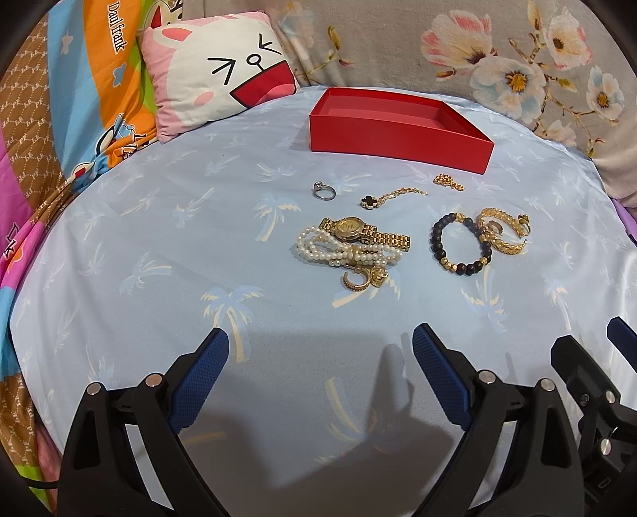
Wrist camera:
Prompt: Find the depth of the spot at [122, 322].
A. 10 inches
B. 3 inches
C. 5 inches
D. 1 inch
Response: C

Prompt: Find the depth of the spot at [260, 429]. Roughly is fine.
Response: 4 inches

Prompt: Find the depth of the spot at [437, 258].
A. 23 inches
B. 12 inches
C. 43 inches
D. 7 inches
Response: D

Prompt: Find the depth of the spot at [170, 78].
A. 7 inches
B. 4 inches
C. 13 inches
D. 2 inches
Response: C

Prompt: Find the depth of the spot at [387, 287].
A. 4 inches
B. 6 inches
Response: B

